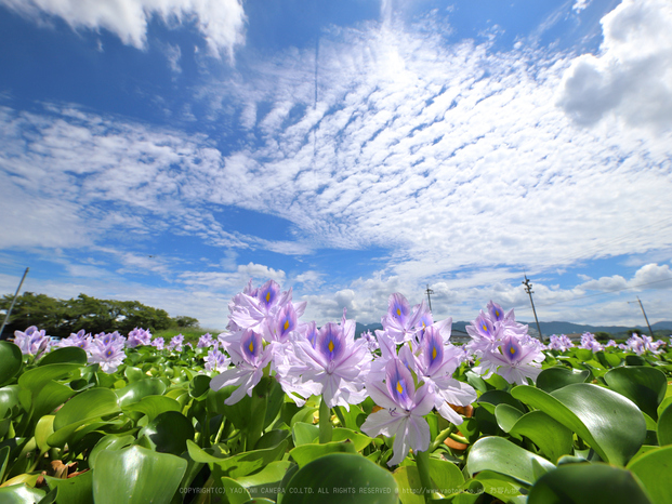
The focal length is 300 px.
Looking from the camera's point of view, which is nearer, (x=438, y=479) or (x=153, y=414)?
(x=438, y=479)

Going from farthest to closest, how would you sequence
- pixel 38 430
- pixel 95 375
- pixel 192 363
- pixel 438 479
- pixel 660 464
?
pixel 192 363, pixel 95 375, pixel 38 430, pixel 438 479, pixel 660 464

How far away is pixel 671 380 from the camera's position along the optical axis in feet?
7.91

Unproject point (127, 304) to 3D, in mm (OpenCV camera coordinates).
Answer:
(-22360, 5874, 33663)

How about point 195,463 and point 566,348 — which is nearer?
point 195,463

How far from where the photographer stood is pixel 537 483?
48 centimetres

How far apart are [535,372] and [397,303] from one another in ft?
2.95

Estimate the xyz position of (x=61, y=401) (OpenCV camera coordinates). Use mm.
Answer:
(-1368, 760, 1574)

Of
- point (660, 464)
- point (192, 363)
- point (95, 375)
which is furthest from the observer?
point (192, 363)

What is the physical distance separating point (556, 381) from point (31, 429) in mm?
2707

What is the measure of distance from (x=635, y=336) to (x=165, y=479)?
886 cm

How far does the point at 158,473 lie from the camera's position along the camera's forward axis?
84 centimetres

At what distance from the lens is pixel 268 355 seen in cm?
111

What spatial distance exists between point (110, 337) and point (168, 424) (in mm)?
2804

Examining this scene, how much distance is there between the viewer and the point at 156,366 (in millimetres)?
3914

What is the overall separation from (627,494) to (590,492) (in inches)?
1.8

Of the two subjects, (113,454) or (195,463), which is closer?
(113,454)

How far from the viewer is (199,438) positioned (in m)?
1.50

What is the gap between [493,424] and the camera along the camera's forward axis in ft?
4.59

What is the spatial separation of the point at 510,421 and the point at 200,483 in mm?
1233

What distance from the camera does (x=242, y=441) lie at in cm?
132

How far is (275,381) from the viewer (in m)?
1.22

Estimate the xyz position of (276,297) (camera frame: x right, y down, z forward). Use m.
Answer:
(-0.25, 0.21, 1.33)
